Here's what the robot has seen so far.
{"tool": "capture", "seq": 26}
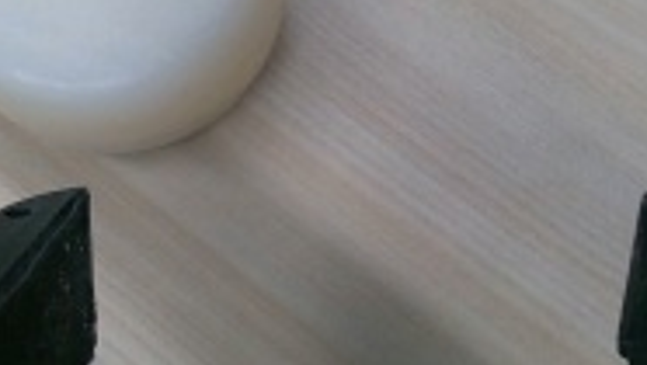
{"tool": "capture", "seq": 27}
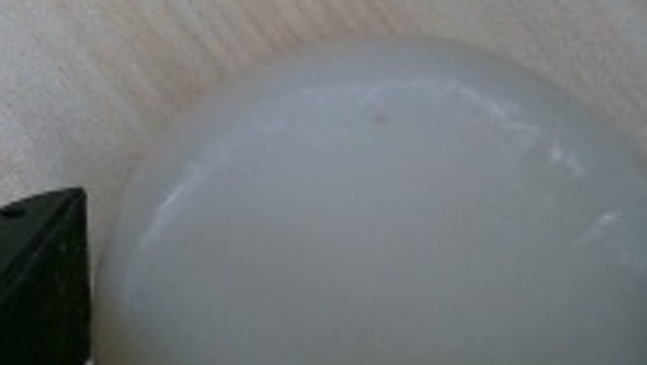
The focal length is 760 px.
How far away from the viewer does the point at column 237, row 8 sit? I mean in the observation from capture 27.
10.7 cm.
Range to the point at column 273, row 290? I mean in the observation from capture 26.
14.9 cm.
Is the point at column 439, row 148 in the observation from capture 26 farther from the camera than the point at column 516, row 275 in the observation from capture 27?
Yes.
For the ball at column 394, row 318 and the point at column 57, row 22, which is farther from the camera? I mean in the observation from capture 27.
The point at column 57, row 22.
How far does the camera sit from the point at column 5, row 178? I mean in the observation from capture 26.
15.2 cm.
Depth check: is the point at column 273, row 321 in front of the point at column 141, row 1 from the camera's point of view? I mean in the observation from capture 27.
Yes.
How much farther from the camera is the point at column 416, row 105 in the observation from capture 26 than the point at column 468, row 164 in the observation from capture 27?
8.3 cm.
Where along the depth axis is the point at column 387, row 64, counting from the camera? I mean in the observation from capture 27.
7.4 cm.
